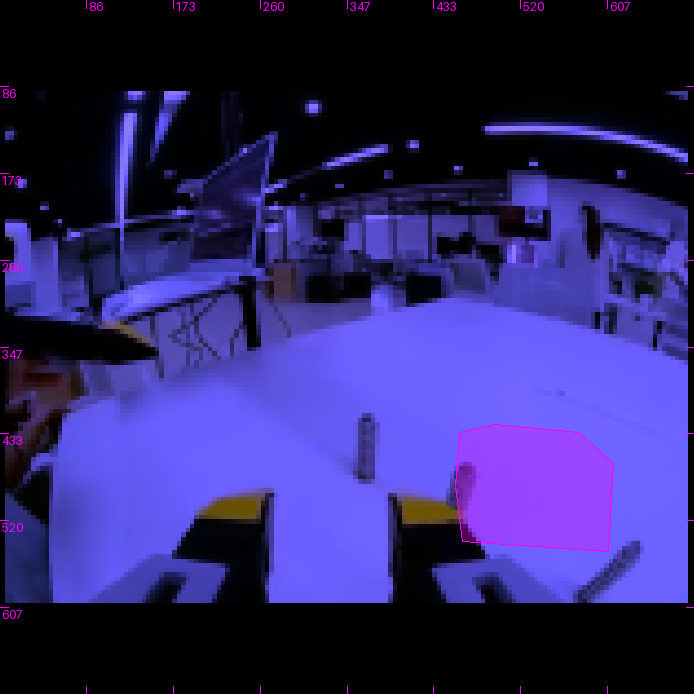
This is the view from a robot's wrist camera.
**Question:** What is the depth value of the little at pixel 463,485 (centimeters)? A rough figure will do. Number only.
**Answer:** 16

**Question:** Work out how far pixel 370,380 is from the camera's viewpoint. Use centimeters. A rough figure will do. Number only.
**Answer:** 40

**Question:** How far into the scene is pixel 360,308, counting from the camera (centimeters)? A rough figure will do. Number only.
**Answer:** 474

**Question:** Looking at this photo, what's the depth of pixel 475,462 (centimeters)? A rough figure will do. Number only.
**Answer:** 24

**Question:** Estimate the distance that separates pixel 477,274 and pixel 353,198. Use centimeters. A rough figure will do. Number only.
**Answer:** 414

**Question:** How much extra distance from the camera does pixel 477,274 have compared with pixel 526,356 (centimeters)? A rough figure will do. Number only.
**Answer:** 184

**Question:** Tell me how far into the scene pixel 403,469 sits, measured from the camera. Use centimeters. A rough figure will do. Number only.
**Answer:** 24

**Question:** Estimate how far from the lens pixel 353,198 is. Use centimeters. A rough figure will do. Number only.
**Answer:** 554

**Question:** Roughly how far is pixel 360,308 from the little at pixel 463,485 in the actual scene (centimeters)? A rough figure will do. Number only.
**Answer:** 464

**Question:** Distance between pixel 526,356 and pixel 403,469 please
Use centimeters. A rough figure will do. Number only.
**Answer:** 40

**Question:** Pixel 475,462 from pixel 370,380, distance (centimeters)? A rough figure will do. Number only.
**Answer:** 20

